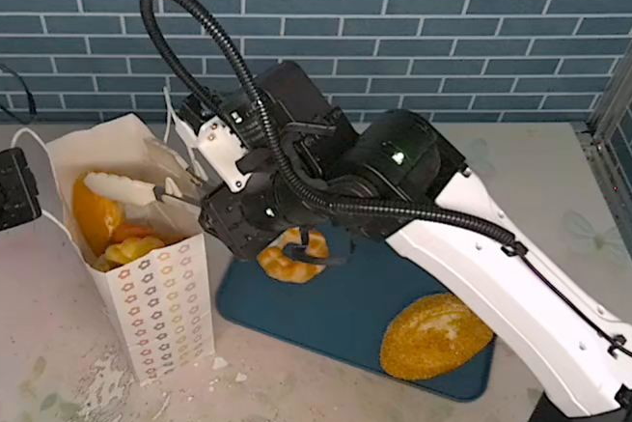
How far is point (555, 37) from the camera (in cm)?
114.5
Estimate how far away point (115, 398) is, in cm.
92.6
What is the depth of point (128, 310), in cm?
79.1
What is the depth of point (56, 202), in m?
0.794
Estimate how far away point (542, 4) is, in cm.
110.2
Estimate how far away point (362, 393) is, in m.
0.942
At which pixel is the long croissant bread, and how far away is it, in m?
(131, 248), 0.813 m
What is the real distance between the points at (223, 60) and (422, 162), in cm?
15.4
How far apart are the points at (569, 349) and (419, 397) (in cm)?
47.6
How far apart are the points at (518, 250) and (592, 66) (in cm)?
87.5
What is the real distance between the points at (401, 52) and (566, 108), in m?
0.339
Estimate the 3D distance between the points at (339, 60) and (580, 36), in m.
0.387
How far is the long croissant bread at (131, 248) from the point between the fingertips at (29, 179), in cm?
14.9
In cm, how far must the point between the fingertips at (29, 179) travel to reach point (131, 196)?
10.6
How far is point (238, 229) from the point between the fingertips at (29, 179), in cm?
24.3
